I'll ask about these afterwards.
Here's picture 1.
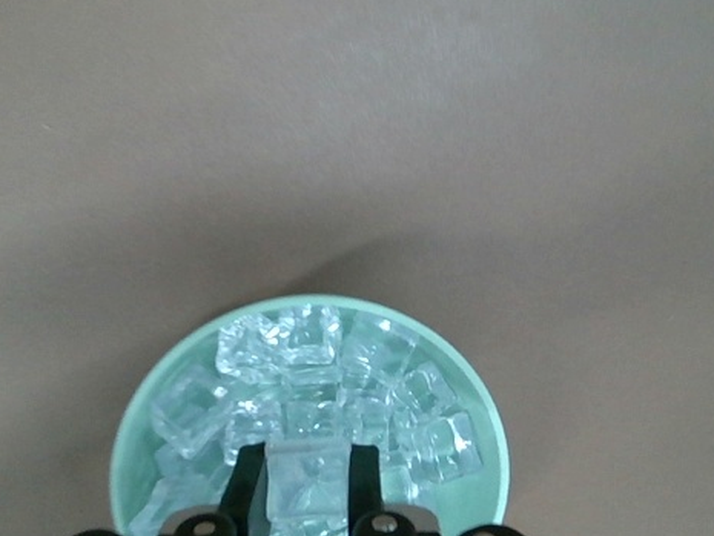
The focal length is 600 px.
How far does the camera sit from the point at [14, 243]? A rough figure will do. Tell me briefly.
Close to 23 cm.
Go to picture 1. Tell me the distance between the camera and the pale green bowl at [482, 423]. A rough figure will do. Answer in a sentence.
That's 21 cm.
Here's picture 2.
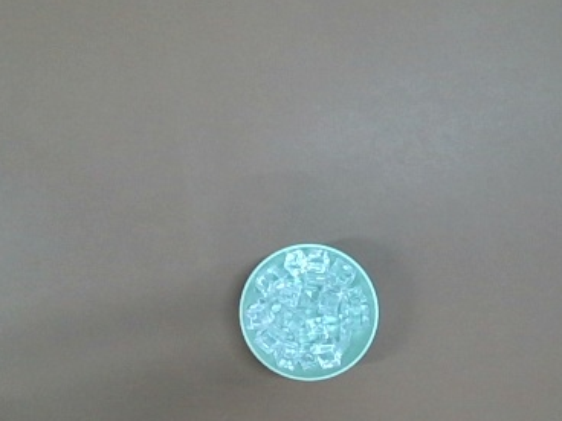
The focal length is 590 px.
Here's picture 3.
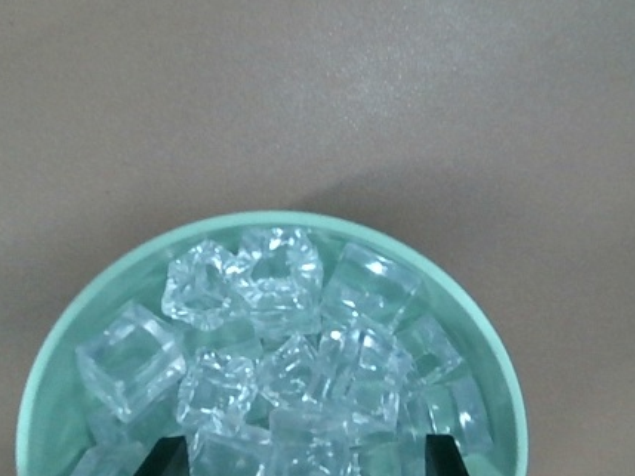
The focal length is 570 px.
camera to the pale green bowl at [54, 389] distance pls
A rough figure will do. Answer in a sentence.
It's about 16 cm away.
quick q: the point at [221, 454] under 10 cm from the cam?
no
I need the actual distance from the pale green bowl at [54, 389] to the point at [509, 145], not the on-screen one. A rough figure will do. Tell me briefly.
Straight line: 16 cm.
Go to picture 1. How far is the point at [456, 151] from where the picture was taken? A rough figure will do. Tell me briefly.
Maybe 24 cm.
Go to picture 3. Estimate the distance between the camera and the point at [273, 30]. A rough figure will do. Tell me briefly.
Looks like 19 cm.
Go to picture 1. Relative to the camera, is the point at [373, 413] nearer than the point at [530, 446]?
yes
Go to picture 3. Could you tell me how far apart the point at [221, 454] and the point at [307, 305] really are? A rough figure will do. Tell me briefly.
approx 5 cm
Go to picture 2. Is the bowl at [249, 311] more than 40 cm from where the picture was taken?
yes
